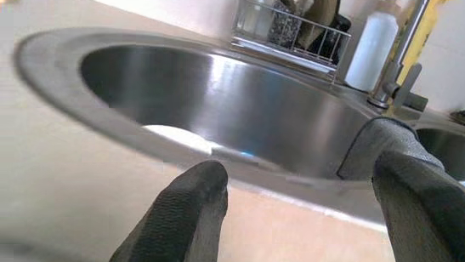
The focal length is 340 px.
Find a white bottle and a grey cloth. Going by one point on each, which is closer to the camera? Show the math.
White bottle: at (377, 40), depth ≈ 58.9 cm
Grey cloth: at (382, 133), depth ≈ 44.9 cm
Comparison: 44.9 < 58.9
Closer to the camera: grey cloth
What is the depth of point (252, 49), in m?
0.596
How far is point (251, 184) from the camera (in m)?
0.195
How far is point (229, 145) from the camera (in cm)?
60.0
